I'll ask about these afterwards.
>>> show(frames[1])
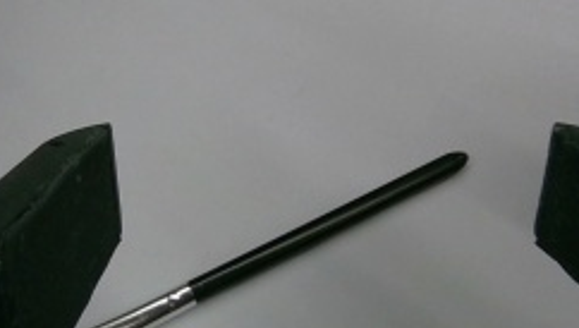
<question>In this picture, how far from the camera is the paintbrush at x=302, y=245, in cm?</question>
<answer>16.9cm</answer>
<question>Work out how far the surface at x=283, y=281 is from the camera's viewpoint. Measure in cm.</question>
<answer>16.6cm</answer>
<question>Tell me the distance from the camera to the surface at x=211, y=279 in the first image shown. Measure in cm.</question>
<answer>16.4cm</answer>
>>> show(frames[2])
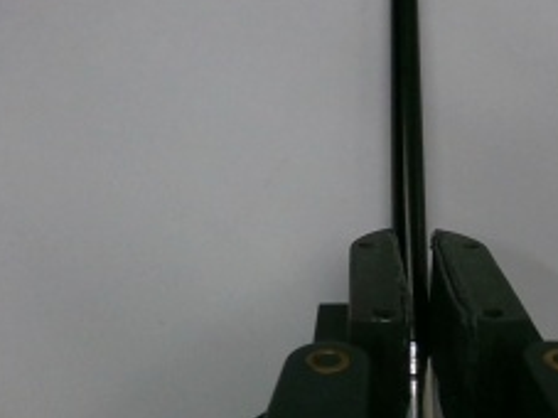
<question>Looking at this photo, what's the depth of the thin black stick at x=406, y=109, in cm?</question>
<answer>12.5cm</answer>
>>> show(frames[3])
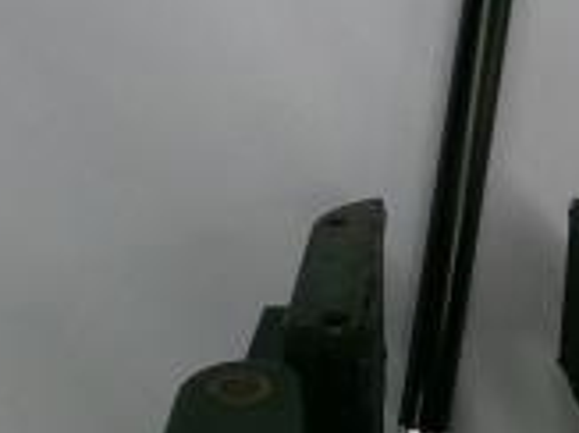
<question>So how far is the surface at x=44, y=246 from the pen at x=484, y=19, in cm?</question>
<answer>7.4cm</answer>
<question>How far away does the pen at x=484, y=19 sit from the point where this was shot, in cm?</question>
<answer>11.4cm</answer>
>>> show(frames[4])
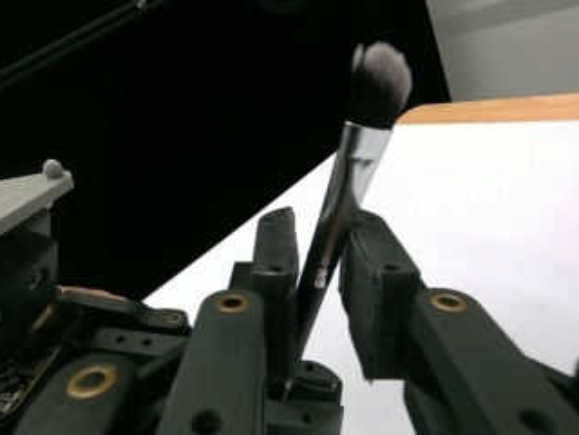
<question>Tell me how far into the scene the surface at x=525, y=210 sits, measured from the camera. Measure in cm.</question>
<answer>30.9cm</answer>
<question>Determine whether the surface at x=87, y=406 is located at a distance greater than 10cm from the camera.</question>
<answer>no</answer>
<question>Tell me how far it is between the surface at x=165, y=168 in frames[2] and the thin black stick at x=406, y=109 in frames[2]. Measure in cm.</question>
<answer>5.8cm</answer>
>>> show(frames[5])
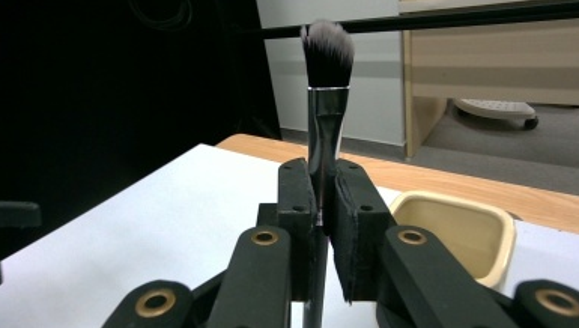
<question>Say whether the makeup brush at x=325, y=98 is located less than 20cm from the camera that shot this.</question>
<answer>yes</answer>
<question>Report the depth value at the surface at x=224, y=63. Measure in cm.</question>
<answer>158.2cm</answer>
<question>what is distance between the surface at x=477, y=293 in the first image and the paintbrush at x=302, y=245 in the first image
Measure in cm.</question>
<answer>5.5cm</answer>
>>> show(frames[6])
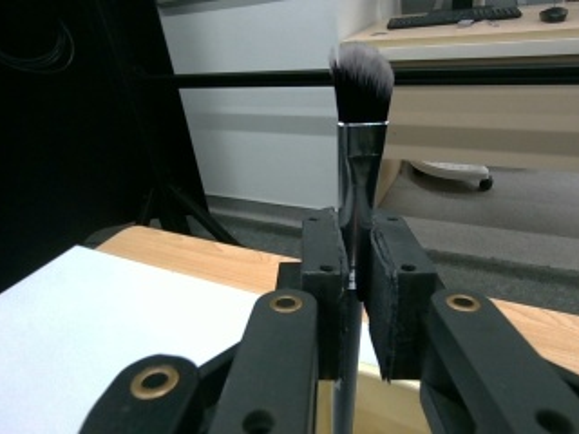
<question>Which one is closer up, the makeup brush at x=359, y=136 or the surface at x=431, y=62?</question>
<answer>the makeup brush at x=359, y=136</answer>
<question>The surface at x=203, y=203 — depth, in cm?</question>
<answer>170.9cm</answer>
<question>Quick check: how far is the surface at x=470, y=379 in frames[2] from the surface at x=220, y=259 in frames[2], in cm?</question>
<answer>6.6cm</answer>
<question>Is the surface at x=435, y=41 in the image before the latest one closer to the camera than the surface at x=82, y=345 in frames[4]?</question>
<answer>no</answer>
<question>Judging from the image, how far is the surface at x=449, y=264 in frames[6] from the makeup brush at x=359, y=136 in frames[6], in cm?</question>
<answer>141.3cm</answer>
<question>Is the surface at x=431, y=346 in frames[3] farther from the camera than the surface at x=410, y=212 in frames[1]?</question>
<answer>no</answer>
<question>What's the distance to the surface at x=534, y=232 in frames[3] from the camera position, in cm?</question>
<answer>11.4cm</answer>
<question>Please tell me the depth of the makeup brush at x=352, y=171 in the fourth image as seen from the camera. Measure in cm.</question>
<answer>8.2cm</answer>
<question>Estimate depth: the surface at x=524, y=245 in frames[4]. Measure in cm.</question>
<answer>28.3cm</answer>
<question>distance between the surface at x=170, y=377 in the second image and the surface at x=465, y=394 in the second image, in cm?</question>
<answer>6.3cm</answer>
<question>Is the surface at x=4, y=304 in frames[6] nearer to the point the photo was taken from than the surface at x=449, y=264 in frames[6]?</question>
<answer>yes</answer>
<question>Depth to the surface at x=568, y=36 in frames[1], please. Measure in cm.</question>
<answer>21.3cm</answer>
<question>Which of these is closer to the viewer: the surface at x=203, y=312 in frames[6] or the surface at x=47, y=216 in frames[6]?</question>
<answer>the surface at x=203, y=312 in frames[6]</answer>
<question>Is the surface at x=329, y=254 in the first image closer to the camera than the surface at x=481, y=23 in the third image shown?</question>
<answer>no</answer>
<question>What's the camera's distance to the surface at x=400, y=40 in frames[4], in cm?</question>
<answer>143.8cm</answer>
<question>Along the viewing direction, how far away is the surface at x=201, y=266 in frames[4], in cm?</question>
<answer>49.0cm</answer>
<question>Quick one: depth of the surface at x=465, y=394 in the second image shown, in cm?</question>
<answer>6.8cm</answer>
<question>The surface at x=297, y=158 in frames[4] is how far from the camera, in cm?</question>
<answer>150.7cm</answer>
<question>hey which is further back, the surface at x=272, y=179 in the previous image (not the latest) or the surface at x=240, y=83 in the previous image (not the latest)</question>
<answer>the surface at x=240, y=83 in the previous image (not the latest)</answer>
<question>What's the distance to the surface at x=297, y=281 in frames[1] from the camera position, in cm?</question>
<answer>16.6cm</answer>
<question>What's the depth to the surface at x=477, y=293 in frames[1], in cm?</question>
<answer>16.1cm</answer>
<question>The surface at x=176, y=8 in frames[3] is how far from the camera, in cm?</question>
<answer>12.2cm</answer>
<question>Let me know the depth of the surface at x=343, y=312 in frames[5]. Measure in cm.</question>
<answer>30.0cm</answer>
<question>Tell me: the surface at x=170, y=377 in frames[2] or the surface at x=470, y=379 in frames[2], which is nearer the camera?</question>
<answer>the surface at x=470, y=379 in frames[2]</answer>
